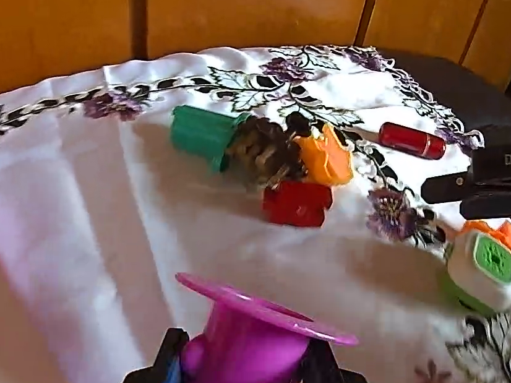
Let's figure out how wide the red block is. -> About 3 cm
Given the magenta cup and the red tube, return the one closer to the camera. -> The magenta cup
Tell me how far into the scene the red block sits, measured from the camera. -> About 26 cm
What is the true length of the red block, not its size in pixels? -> About 5 cm
